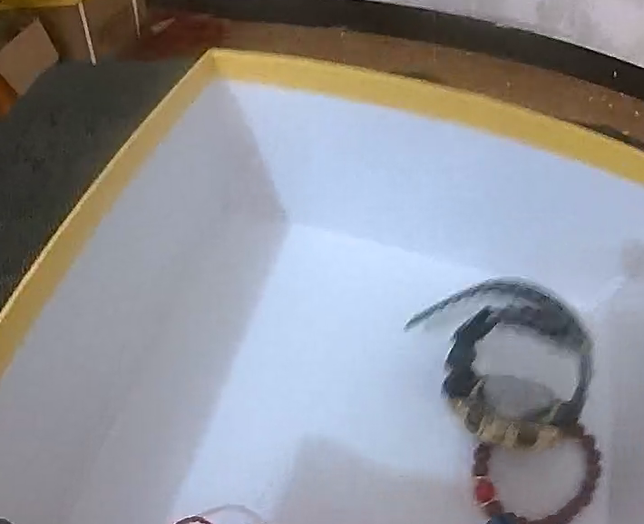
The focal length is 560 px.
Operator: Distance of the black-strapped wristwatch near <513, 369> from the lens?
Robot: Approximately 26.8 cm.
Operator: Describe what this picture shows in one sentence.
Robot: An open white-lined box with a yellow rim holds a dark-strapped item that looks like a wristwatch and some beaded bracelets, with cardboard and a brown surface in the background.
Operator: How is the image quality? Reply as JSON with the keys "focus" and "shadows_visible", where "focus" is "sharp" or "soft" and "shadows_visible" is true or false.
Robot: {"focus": "soft", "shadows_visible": true}
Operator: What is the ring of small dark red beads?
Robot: It looks like a beaded bracelet.
Operator: Distance from camera: which is greater, point <502, 274> or point <355, 51>?
Robot: Point <355, 51>.
